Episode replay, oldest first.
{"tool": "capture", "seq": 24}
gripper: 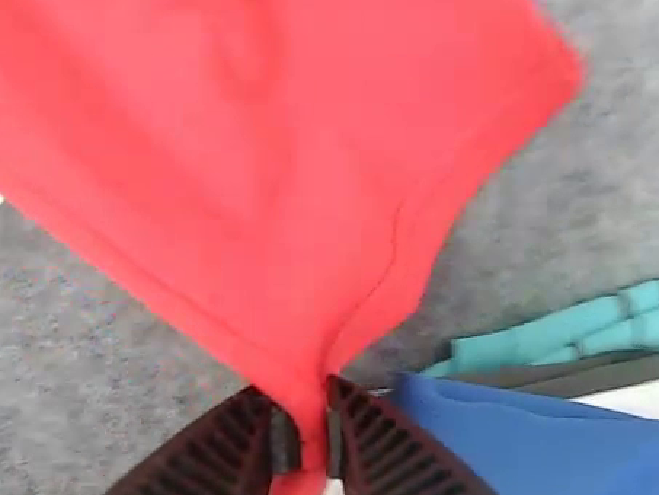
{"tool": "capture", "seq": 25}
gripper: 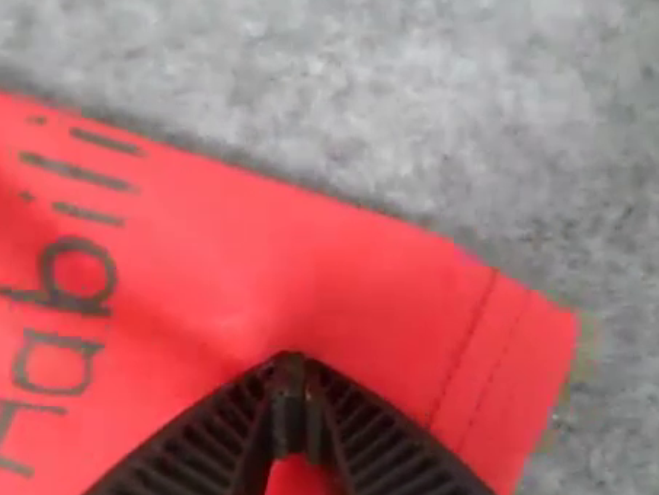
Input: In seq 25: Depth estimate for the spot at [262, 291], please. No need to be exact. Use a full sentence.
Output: The estimated depth of the spot at [262, 291] from the camera is 113 millimeters.
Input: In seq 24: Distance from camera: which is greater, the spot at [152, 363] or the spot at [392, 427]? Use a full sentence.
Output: Ranking the spot at [152, 363] and the spot at [392, 427] by depth, the farther comes out as the spot at [152, 363].
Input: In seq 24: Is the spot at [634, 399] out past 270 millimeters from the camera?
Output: no
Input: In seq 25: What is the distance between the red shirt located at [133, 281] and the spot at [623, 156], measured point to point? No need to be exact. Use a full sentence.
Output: The distance of the red shirt located at [133, 281] from the spot at [623, 156] is about 88 millimeters.
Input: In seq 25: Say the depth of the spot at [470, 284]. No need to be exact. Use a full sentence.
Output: The spot at [470, 284] lies at roughly 115 millimeters from the camera.
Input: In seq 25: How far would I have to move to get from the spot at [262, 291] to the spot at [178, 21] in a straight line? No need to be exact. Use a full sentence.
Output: Going straight from the spot at [262, 291] to the spot at [178, 21] covers 46 millimeters.
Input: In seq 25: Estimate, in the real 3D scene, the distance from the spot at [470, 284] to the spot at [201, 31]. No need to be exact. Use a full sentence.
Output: The segment joining the spot at [470, 284] and the spot at [201, 31] has a length of 62 millimeters.
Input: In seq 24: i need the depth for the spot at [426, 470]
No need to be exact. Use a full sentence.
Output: From the lens, the spot at [426, 470] is about 97 millimeters away.
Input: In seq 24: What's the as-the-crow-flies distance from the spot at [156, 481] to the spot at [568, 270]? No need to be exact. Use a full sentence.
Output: The actual distance between the spot at [156, 481] and the spot at [568, 270] is close to 173 millimeters.
